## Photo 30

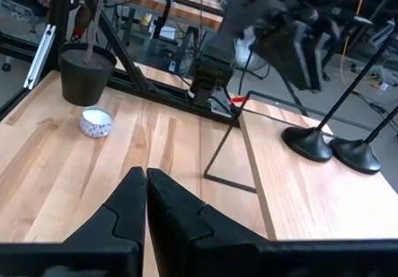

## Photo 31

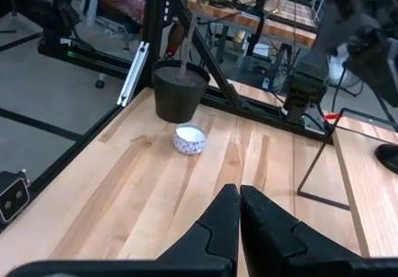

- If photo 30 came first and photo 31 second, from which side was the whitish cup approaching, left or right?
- left
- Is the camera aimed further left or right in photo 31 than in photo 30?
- left
